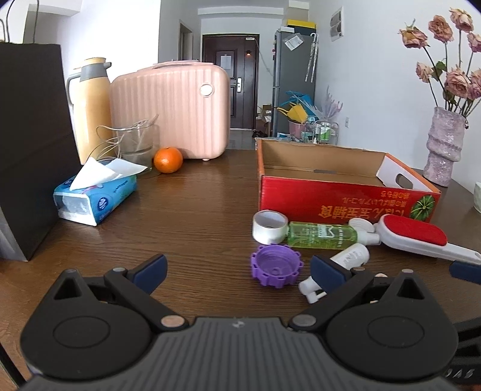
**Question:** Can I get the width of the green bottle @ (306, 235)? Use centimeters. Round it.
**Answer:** Best guess: 3 centimeters.

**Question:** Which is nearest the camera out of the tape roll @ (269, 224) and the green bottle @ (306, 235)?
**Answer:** It's the green bottle.

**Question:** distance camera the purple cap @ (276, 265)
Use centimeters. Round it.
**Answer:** About 24 centimeters.

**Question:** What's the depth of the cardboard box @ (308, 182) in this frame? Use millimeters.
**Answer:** It's 285 millimeters away.

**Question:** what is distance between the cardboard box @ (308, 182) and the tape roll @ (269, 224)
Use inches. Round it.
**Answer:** 3 inches or so.

